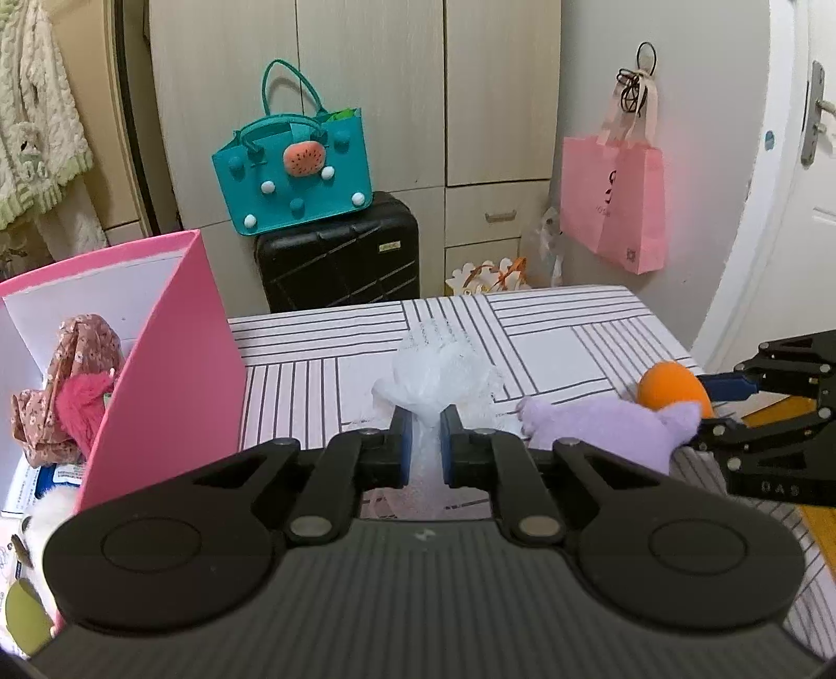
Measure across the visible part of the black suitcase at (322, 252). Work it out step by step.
Actual span ≈ 35.2 cm
Opposite edges: (256, 259), (418, 242)
Span in pixels = √((418 − 256)² + (259 − 242)²) = 163 px
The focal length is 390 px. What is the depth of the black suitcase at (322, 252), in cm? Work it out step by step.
Distance = focal length × actual span ÷ span in pixels = 390 × 35.2 ÷ 163 = 84.2 cm
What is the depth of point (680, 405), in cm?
16.9
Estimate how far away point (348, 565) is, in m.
0.050
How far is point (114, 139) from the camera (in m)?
0.720
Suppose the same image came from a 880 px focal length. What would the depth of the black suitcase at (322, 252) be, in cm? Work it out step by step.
Distance = focal length × actual span ÷ span in pixels = 880 × 35.2 ÷ 163 = 190.0 cm
